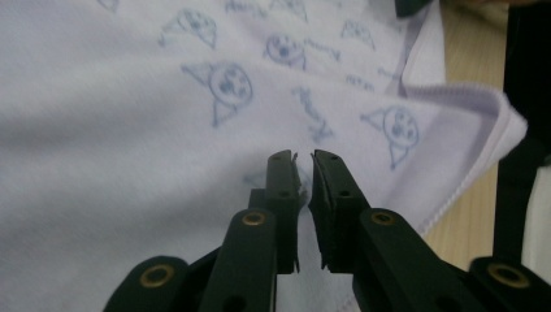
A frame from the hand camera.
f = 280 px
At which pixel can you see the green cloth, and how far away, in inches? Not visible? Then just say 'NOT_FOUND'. NOT_FOUND
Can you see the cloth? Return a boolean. true
